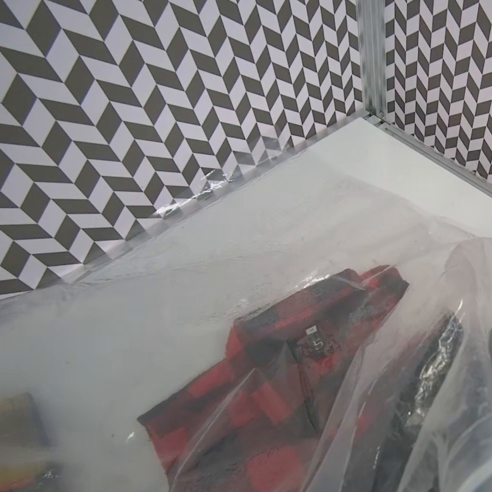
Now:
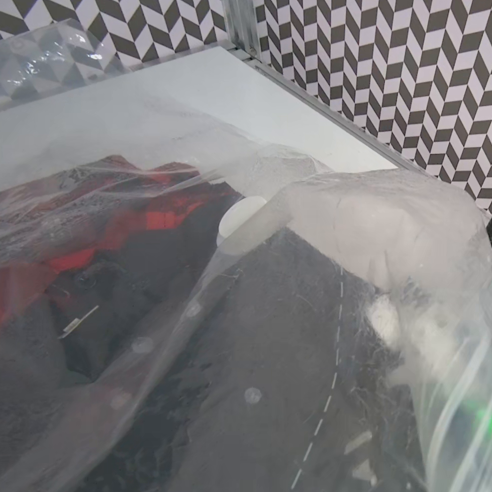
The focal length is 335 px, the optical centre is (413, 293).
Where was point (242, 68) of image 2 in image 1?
[376, 132]
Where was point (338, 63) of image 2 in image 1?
[455, 119]
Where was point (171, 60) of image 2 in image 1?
[327, 136]
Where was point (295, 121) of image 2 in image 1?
[421, 175]
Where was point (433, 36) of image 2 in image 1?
out of view
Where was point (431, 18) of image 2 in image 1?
out of view
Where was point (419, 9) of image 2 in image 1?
out of view
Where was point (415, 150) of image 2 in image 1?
out of view
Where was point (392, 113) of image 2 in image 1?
out of view
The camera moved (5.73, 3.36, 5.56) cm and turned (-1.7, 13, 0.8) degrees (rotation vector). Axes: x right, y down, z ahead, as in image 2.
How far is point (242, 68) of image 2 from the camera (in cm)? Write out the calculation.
Same point in image 1: (376, 132)
Lens distortion: small, but non-square pixels can throw off triangulation
Estimated depth ≈ 51.0 cm
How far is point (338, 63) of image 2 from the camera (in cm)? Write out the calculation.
Same point in image 1: (455, 119)
Lens distortion: small, but non-square pixels can throw off triangulation
Estimated depth ≈ 53.4 cm
